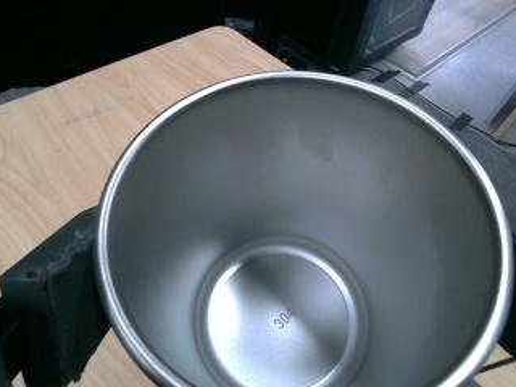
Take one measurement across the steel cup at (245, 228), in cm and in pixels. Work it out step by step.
Physical size ≈ 7.9 cm
Opposite edges: (97, 228), (508, 228)
Apparent size = 508 − 97 = 411 px
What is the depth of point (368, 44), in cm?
145.7
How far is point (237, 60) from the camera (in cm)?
48.1
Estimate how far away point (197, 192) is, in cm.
9.2
